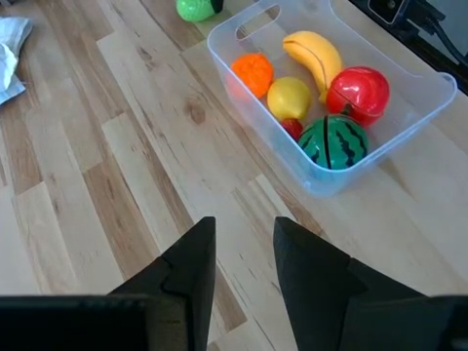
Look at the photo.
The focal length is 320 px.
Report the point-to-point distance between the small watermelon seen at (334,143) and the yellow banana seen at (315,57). About 0.111 m, straight-line.
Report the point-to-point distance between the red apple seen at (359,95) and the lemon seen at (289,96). About 0.065 m, straight-line.
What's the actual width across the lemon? The lemon: about 0.046 m.
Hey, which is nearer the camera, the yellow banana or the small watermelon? The small watermelon, it seems.
